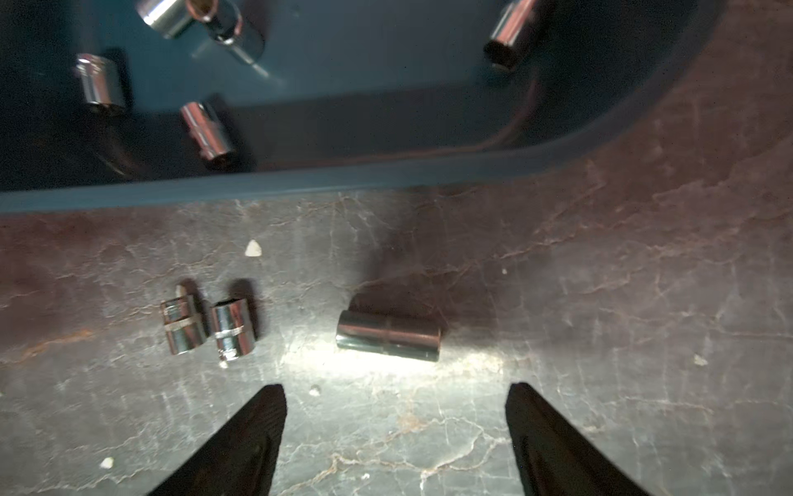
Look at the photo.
1. Seen from the camera, which is farther off, the dark veined table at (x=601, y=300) or the shallow teal plastic storage box?
The dark veined table
2. So how far away from us is the long chrome socket in this picture?
13.2 cm
3. Let me know the length of the long chrome socket.
5.0 cm
